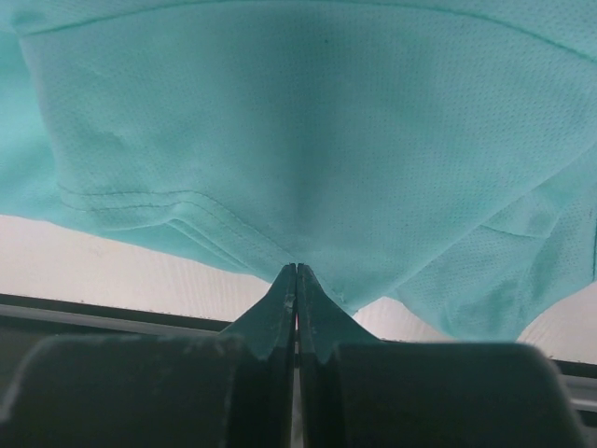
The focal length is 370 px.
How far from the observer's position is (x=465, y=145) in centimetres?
11.8

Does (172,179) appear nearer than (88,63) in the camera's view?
No

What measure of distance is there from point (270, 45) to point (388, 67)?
1.42 inches

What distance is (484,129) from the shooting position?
0.11 m

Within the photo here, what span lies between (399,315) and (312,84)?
0.457 ft

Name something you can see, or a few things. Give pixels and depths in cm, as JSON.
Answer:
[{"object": "teal t-shirt", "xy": [307, 140], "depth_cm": 13.1}]

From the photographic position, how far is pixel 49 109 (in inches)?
4.65

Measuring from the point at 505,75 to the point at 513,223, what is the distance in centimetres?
6.3

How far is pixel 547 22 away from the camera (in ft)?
0.31

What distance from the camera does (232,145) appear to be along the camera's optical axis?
13.3cm

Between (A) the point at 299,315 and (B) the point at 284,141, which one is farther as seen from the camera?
(B) the point at 284,141

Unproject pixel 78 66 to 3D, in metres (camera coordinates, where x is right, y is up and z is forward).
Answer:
(-0.067, 0.049, 0.111)

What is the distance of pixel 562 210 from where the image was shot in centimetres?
14.2

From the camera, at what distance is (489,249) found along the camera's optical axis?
15.1 cm

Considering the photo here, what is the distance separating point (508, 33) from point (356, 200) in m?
0.07

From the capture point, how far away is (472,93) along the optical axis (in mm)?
109

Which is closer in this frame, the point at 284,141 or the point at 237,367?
the point at 237,367

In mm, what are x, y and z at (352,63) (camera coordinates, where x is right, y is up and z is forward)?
(16, 49, 111)
